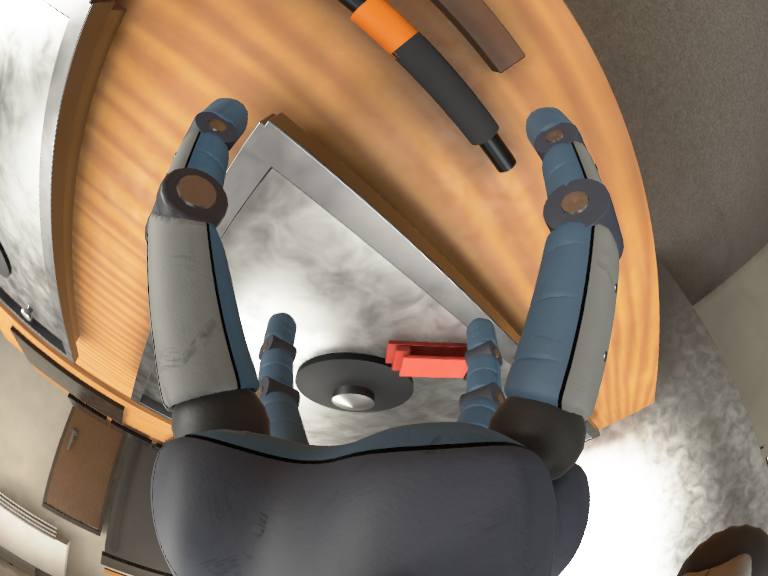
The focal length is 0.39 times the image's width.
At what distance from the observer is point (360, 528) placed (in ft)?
0.076

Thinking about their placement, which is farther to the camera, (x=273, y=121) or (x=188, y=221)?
(x=273, y=121)

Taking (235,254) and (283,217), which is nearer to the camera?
(283,217)

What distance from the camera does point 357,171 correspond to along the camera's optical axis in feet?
0.952

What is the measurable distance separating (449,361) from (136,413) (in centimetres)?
207.4

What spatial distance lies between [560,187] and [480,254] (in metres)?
0.308

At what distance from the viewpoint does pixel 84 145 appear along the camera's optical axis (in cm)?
22.8

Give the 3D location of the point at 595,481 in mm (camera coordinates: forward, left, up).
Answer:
(1037, -1064, -973)

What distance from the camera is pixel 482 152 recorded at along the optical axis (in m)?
0.271

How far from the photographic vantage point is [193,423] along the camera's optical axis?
0.038 m

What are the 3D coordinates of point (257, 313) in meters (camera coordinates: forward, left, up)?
(0.371, 0.165, -0.033)

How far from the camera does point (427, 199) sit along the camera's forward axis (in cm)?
31.2

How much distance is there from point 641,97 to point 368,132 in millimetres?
1468

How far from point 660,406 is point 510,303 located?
1.442m

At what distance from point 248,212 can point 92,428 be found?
14.001 feet

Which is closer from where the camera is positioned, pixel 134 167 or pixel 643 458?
pixel 134 167

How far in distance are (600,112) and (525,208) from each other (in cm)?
14.5

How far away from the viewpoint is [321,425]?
65.7 cm

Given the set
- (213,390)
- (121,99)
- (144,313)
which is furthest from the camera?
(144,313)

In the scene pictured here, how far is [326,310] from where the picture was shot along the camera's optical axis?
0.363 metres

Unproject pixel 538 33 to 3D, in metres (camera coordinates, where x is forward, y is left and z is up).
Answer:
(0.178, -0.139, 0.229)

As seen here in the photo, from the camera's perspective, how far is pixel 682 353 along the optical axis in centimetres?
100.5

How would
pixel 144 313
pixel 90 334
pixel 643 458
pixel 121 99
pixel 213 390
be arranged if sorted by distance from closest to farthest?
pixel 213 390
pixel 121 99
pixel 144 313
pixel 90 334
pixel 643 458
